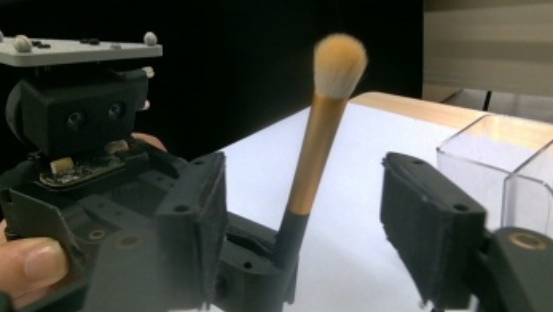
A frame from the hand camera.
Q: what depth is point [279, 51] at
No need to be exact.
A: 138 centimetres or so.
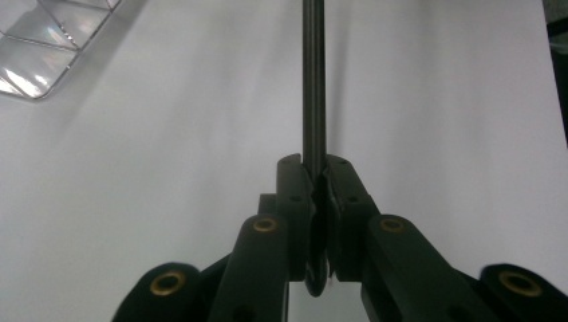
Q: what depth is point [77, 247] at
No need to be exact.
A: 14 centimetres or so.
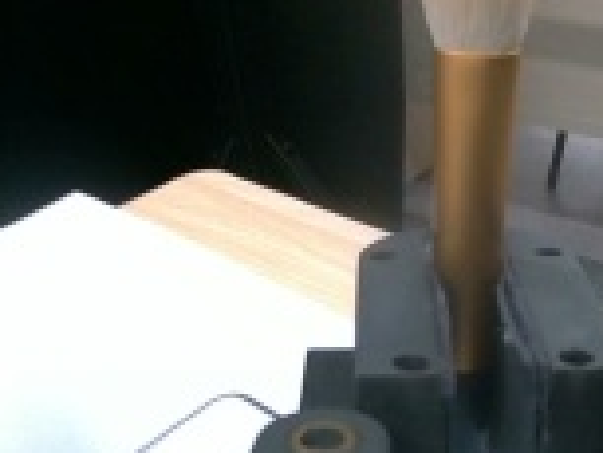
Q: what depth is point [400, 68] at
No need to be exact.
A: 131 centimetres or so.
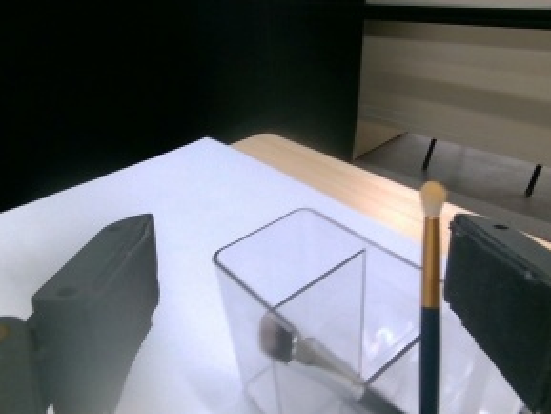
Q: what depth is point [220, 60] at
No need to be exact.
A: 134 centimetres or so.
